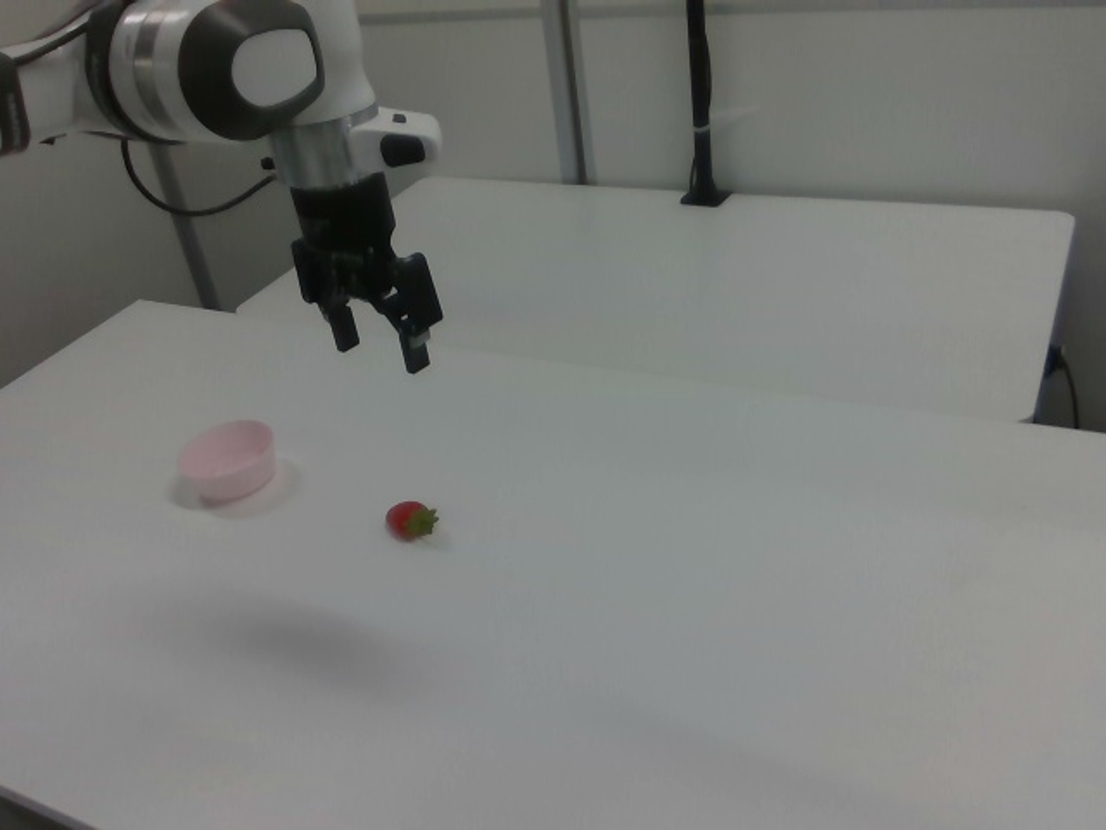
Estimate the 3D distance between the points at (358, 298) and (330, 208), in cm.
9.3
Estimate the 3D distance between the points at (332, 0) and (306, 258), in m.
0.229
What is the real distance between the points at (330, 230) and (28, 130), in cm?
21.9
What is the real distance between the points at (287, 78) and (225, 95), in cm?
4.8
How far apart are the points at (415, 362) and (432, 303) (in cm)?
5.8
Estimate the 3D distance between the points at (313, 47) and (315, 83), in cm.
2.4
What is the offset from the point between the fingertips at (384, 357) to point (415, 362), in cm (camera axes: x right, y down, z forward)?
3.3, 0.7, -4.1
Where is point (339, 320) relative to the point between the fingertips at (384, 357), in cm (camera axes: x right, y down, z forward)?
-4.1, -3.3, 0.9
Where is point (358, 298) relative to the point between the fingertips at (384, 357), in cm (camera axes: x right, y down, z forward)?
-1.5, -4.7, -3.9
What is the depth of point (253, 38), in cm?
68.1
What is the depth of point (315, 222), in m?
0.820
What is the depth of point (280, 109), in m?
0.713
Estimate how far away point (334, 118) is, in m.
0.775
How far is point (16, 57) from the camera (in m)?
0.685
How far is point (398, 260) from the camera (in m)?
0.834
